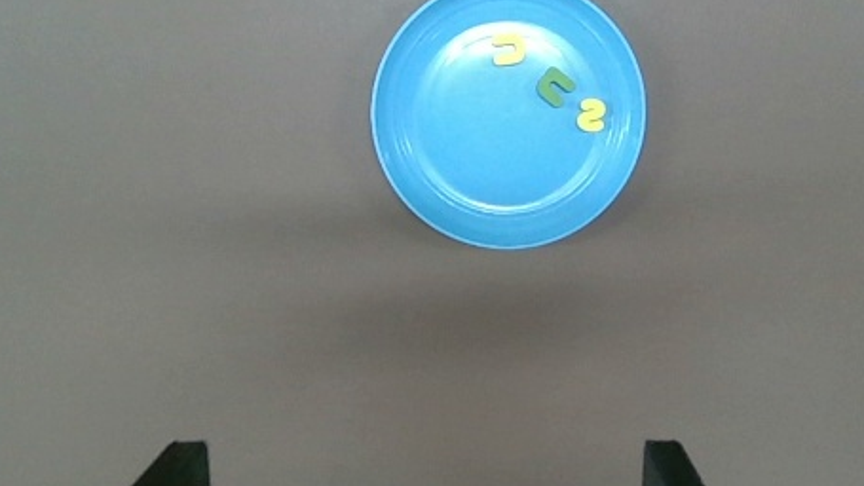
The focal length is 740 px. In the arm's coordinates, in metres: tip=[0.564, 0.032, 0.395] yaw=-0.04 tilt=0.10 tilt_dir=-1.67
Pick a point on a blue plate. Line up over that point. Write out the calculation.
Blue plate: at (469, 152)
Spot straight below the gripper: (464, 162)
Gap right in the image: about 0.005 m
Gap up in the image: about 0.007 m
Image right, in the arm's axes = (cos(yaw), sin(yaw)) = (cos(-0.04), sin(-0.04)) = (0.999, -0.040)
Image up, in the arm's axes = (-sin(yaw), cos(yaw)) = (0.040, 0.999)
Move = gap right * image right + gap up * image up = 0.005 * (0.999, -0.040) + 0.007 * (0.040, 0.999) = (0.005, 0.007) m
Target = tip + move = (0.564, 0.032) + (0.005, 0.007) = (0.569, 0.039) m
Distance to move = sqrt(0.005^2 + 0.007^2) = 0.009 m
Already lined up (within 0.02 m)? 0.009 < 0.02, so yes
